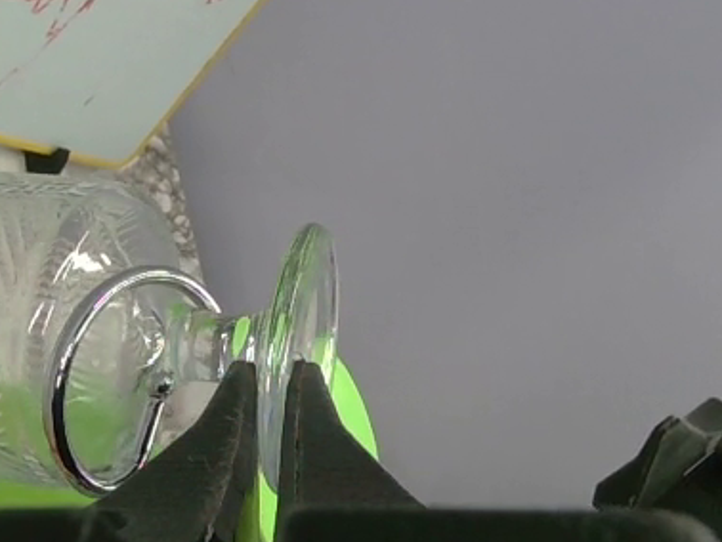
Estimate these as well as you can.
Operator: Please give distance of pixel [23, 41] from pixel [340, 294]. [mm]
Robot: Approx. 473 millimeters.
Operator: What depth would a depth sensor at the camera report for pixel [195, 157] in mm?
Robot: Approx. 875 millimeters.
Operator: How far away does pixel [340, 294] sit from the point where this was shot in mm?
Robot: Approx. 876 millimeters.
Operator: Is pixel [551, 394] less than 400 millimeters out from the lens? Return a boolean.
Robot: False
